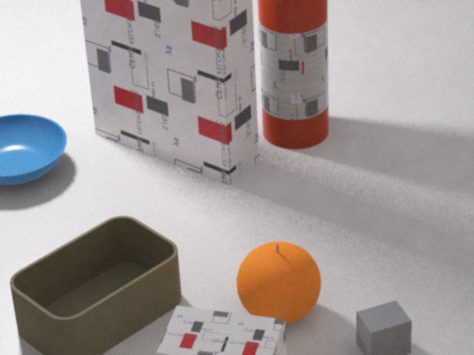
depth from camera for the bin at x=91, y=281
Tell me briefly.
Looks like 5.1 feet.
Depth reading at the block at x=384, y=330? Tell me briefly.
The depth is 4.6 feet.
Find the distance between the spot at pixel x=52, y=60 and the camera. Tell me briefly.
Its depth is about 6.3 feet.
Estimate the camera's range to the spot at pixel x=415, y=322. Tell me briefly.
Approximately 4.9 feet.
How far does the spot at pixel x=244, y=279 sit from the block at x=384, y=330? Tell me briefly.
approx 0.5 feet
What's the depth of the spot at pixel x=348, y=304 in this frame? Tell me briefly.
Estimated at 4.9 feet.
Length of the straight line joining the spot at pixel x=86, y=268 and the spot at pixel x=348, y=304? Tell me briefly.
I'd say 0.9 feet.
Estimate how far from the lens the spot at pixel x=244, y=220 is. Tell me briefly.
The spot at pixel x=244, y=220 sits about 5.3 feet away.
